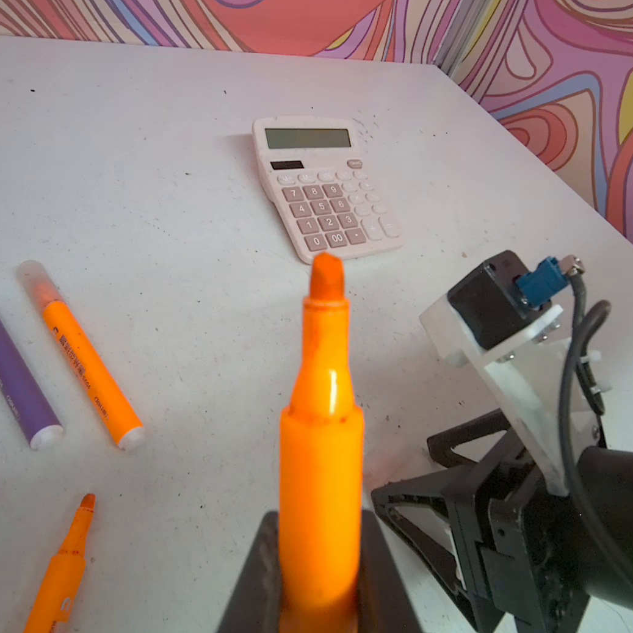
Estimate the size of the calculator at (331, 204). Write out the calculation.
Real span ≈ 14.8 cm
Edges: (290, 116), (356, 257)
Apparent span = √((356 − 290)² + (257 − 116)²) = 156 px
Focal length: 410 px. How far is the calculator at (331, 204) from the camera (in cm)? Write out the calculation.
Depth = focal length × real span / apparent span = 410 × 14.8 / 156 = 38.9 cm
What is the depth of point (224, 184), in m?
0.381
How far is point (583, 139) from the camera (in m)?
0.648
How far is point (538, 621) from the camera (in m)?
0.158
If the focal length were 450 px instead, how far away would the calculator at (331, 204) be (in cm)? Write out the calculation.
Depth = focal length × real span / apparent span = 450 × 14.8 / 156 = 42.7 cm
